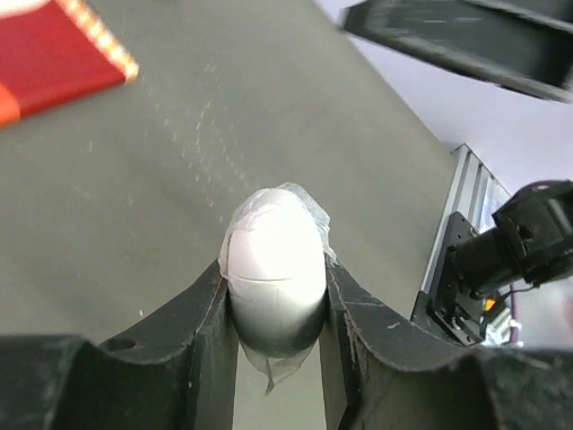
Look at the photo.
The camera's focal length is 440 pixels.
**Check: the point at (31, 234) nearer than 0.6 metres to camera?**
Yes.

**Which is the far one, the point at (46, 237) or the point at (418, 154)?**
The point at (418, 154).

**Using depth, how far is the point at (24, 272) from the point at (295, 321)? (in m)**
0.201 metres.

**Between the point at (295, 321) and the point at (509, 48), how much farther out is the latter? (in m)**
0.071 metres.

